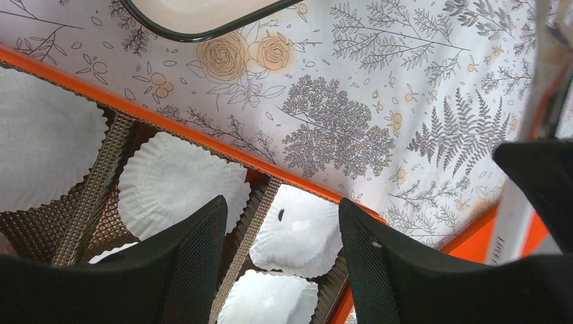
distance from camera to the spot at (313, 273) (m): 0.294
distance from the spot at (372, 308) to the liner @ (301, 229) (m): 0.185
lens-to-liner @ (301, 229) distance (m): 0.276
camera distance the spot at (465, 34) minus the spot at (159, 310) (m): 0.228
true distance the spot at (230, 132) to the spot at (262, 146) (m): 0.030
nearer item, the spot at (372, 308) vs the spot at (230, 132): spot at (372, 308)
